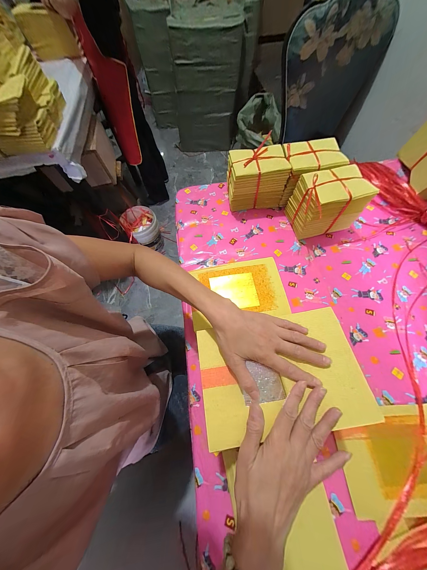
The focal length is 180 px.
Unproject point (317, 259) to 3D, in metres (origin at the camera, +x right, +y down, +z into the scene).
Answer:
(0.308, -0.077, 0.534)

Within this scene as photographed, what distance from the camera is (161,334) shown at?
0.603 metres

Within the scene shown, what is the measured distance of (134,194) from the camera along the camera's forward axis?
1.457 m

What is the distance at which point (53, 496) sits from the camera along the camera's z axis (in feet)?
0.553

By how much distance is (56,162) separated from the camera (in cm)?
70.9

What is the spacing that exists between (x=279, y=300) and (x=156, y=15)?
248.9 centimetres

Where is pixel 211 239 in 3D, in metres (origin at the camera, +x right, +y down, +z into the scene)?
(-0.007, -0.146, 0.575)

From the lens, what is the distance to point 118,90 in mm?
1052

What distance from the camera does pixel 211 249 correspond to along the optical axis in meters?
0.563

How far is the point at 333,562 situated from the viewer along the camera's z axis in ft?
0.845

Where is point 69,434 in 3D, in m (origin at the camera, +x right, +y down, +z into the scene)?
(-0.147, 0.153, 0.184)

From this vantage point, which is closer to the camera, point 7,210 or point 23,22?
point 7,210

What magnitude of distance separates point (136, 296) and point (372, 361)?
4.317 ft

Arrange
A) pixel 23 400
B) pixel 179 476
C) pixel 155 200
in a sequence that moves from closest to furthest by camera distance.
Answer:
pixel 23 400, pixel 179 476, pixel 155 200

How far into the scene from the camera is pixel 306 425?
22.6 cm

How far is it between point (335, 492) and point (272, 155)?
78.0cm

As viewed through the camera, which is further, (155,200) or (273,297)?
(155,200)

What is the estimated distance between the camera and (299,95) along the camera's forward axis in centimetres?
85.5

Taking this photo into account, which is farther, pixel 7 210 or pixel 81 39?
pixel 81 39

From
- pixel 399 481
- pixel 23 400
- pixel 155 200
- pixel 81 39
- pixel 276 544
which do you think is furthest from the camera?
pixel 155 200

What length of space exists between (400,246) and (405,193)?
0.186m

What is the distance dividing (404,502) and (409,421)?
13.3cm

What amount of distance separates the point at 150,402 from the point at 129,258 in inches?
10.54
